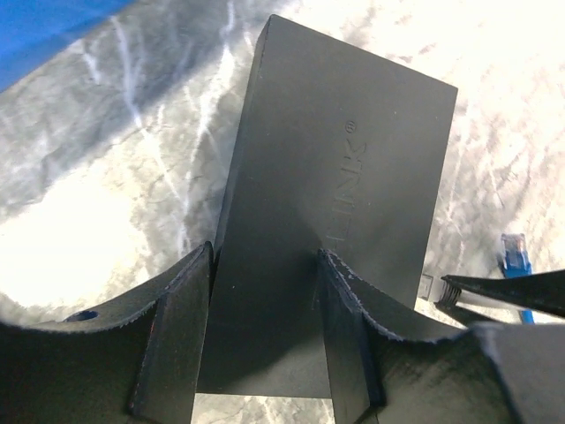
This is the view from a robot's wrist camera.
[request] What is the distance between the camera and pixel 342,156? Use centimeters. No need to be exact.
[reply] 15 centimeters
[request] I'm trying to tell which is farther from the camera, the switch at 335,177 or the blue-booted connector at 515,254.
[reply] The blue-booted connector
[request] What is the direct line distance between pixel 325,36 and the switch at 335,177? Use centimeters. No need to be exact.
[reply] 6 centimeters
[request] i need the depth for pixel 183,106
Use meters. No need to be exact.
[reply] 0.16 meters
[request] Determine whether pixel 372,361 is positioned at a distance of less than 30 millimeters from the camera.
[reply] Nope
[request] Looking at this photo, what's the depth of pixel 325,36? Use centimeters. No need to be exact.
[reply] 15 centimeters
